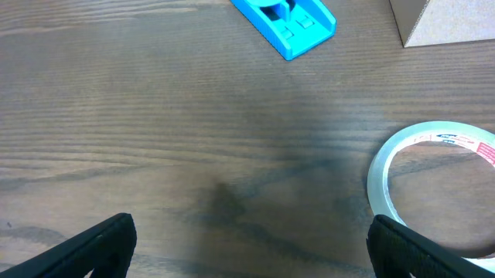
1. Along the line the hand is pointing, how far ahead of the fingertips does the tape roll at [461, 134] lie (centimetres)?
7.6 centimetres
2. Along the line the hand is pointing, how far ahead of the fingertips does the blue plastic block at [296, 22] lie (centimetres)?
18.0 centimetres
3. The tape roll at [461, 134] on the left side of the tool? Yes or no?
no
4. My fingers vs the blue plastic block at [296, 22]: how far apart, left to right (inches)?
1.7 inches to the right
